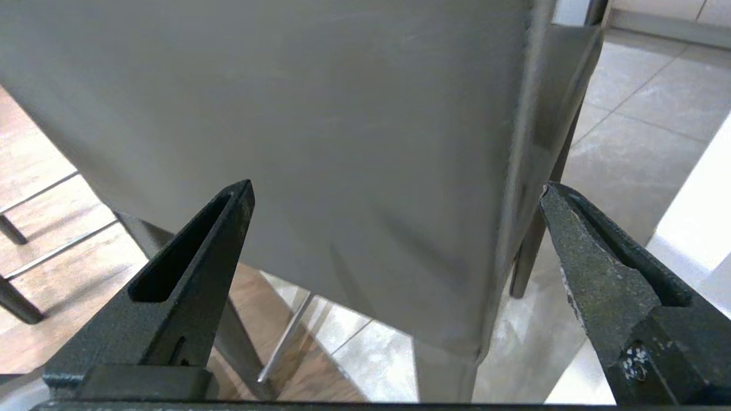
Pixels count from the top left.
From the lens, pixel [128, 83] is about 7.3 inches away.
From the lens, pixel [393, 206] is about 6.2 inches away.
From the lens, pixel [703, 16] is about 54.8 inches away.
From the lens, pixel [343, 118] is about 5.4 inches away.
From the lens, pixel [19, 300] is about 34.5 inches away.
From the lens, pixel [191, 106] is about 6.9 inches away.
